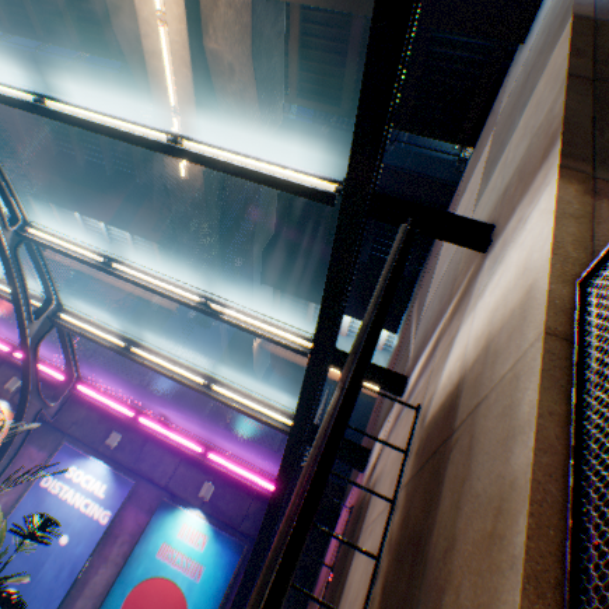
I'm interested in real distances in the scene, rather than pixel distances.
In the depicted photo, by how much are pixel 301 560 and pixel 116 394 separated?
7.42 meters

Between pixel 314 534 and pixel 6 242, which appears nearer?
pixel 6 242

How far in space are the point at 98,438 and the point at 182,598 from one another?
4.99 m

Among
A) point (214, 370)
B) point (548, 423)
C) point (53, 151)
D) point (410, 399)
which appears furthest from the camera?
point (214, 370)

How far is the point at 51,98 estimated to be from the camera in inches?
234

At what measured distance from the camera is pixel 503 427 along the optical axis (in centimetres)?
253

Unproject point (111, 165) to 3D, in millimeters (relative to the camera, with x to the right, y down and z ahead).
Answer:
(-8943, -6418, 19293)

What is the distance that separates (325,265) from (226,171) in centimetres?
1224

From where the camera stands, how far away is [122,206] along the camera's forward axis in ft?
62.6

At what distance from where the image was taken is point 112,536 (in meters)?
12.1

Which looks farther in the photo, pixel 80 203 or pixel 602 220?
pixel 80 203

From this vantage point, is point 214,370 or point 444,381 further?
point 214,370

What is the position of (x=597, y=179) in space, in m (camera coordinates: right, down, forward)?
(1.97, -0.87, 3.27)

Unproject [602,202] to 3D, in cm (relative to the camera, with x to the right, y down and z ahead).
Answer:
(191, -68, 312)

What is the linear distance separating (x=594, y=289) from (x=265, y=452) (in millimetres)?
12600

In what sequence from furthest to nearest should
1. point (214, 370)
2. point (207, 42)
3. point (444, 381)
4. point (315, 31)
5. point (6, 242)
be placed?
point (214, 370) → point (315, 31) → point (207, 42) → point (6, 242) → point (444, 381)

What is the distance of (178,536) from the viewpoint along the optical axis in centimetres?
1220

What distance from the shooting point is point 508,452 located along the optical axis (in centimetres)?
233

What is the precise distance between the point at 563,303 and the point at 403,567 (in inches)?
88.2

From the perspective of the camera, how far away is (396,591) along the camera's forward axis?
11.4 ft

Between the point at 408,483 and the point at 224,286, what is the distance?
50.9 feet

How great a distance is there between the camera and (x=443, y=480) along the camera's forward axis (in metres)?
3.32

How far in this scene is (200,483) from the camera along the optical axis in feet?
43.1
